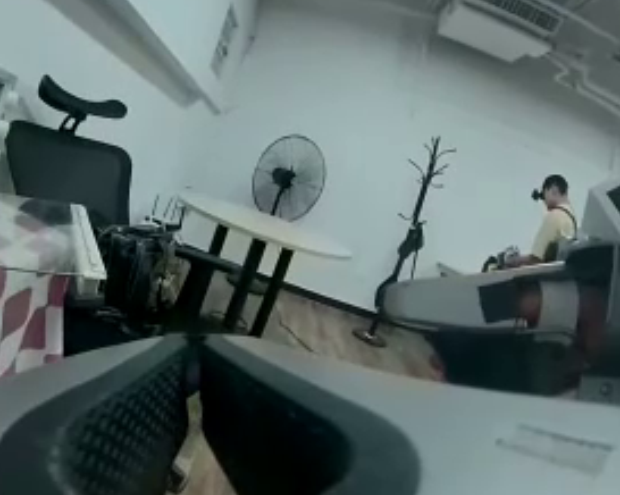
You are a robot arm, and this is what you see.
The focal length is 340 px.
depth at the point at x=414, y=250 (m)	2.97
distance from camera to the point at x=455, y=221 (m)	3.48
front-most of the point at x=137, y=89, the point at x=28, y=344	point at x=28, y=344
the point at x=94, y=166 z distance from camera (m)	1.01
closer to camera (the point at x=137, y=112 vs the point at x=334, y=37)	point at x=137, y=112
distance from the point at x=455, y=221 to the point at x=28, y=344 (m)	3.57
